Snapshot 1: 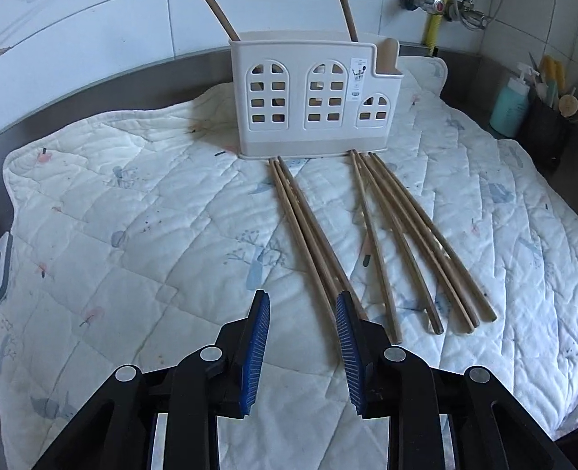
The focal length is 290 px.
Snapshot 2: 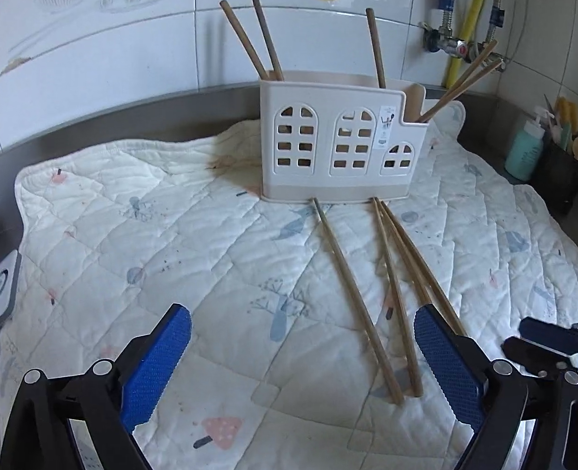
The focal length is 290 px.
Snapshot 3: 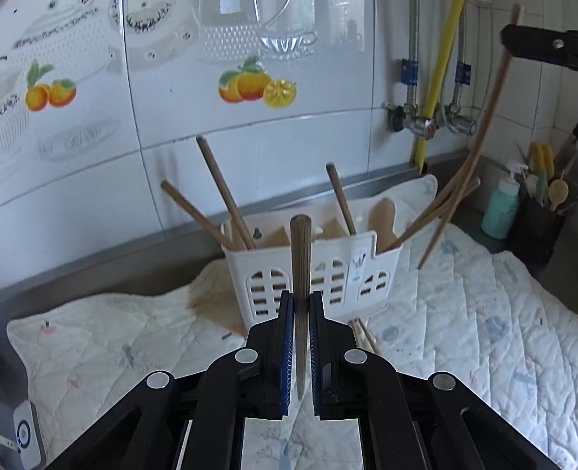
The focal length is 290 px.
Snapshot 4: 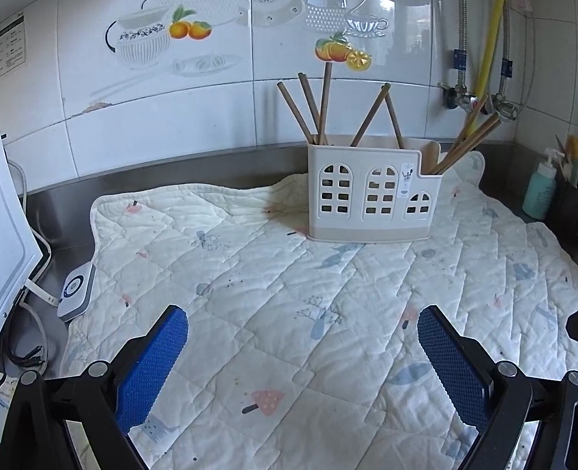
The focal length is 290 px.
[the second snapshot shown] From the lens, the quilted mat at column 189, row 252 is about 0.272 metres away.
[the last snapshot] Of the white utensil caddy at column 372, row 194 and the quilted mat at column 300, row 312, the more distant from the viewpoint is the white utensil caddy.
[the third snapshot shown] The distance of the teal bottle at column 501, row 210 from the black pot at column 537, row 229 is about 0.088 metres.
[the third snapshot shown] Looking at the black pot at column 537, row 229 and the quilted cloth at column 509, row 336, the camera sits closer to the quilted cloth.
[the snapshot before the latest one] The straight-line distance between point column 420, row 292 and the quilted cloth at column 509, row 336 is 0.155 metres.
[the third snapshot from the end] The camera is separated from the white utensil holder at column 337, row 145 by 0.288 metres.
